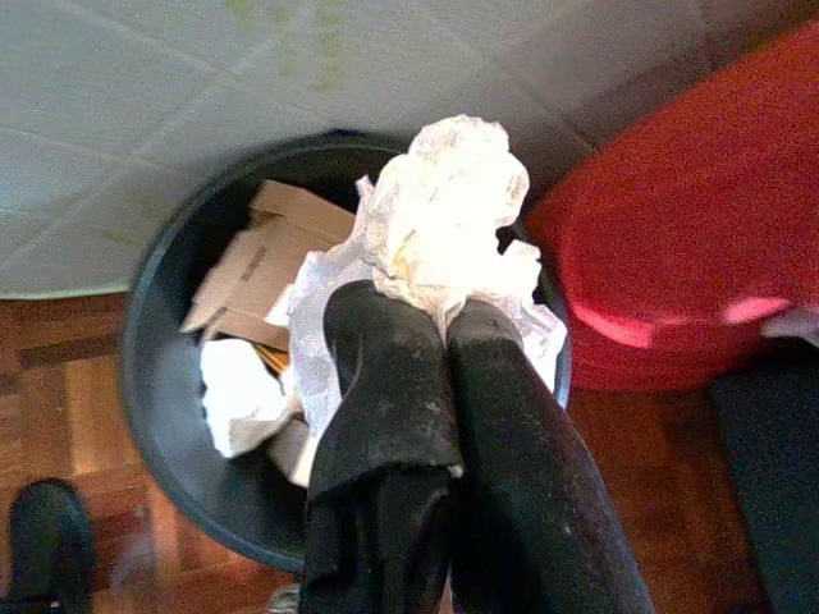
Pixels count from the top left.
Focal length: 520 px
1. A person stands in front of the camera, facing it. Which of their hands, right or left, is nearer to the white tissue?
right
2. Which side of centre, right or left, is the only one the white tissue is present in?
left
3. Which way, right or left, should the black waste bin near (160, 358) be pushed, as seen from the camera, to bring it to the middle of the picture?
right
